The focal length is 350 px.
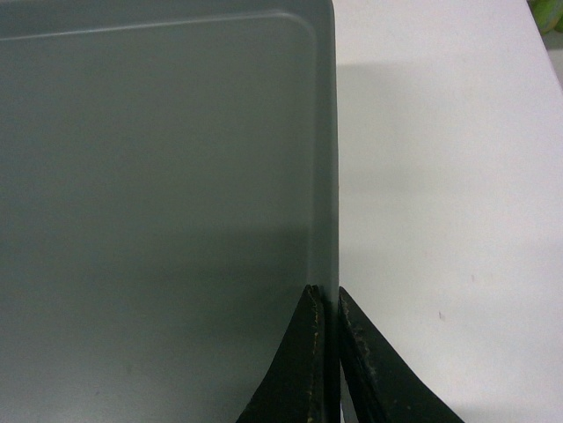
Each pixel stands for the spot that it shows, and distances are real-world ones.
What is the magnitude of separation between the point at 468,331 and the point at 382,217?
2.89 inches

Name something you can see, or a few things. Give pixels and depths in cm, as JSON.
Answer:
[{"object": "white checkout", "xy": [439, 176], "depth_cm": 21.1}, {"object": "silver tray", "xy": [157, 176], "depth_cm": 13.4}]

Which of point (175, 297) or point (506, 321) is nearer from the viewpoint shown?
point (175, 297)

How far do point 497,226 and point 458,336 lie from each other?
6.6 centimetres

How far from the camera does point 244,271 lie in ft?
0.374

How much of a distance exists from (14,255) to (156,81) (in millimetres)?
91

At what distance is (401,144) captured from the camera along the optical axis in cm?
22.4

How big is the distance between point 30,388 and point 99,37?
0.547ft

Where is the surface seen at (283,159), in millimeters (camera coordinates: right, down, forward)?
(-2, -22, 129)

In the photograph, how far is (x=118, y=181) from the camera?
0.134 m

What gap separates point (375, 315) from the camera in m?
0.182

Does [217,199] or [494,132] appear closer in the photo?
[217,199]

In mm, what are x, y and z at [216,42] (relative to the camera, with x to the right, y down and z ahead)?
(-34, -83, 167)

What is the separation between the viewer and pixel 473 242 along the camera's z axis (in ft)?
0.628

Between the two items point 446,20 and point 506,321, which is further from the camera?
point 446,20

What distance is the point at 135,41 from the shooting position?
177 mm

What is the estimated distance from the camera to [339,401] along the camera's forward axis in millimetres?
84

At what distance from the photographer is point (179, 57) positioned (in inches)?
6.54
